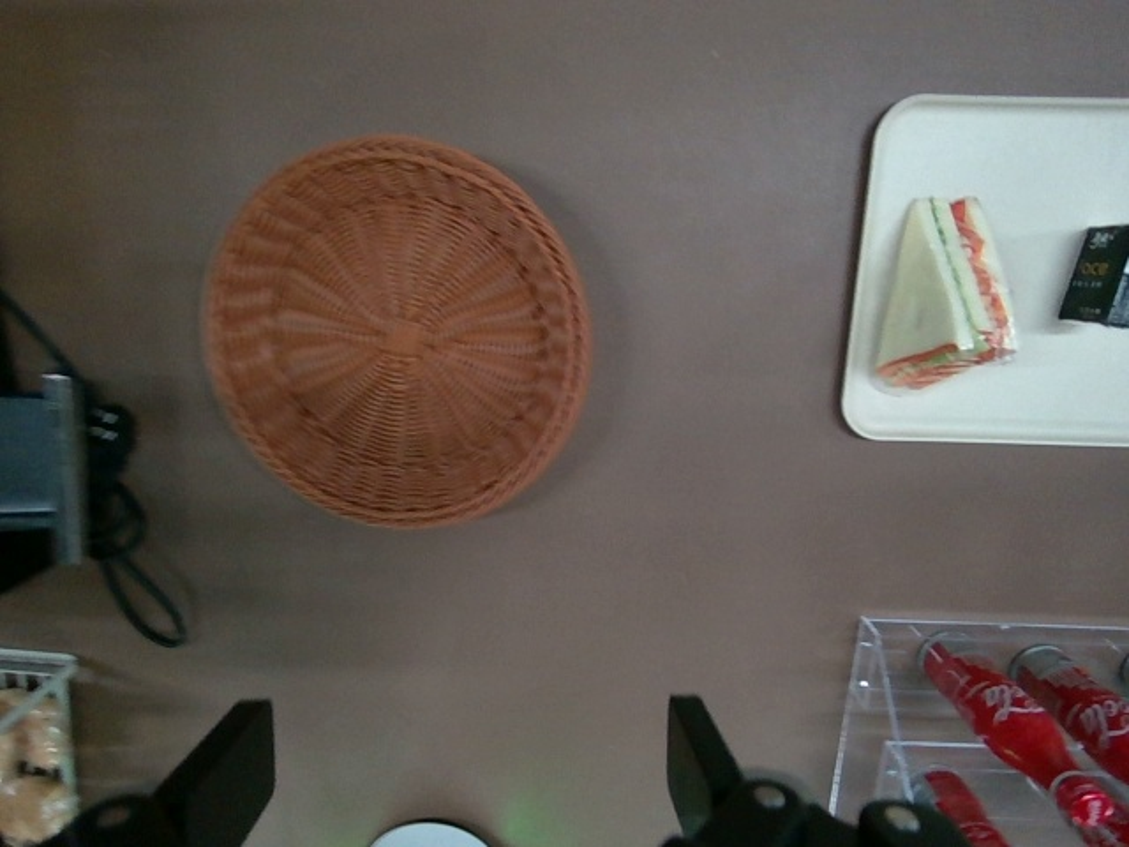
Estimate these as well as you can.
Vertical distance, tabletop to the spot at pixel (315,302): 15 mm
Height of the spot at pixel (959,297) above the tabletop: 69 mm
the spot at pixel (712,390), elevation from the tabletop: 0 mm
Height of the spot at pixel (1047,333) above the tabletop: 0 mm
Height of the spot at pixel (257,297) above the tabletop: 31 mm
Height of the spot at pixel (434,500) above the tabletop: 38 mm
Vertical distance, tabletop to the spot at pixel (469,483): 32 mm
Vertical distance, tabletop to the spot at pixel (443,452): 17 mm
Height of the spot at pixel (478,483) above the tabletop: 34 mm
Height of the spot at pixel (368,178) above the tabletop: 32 mm
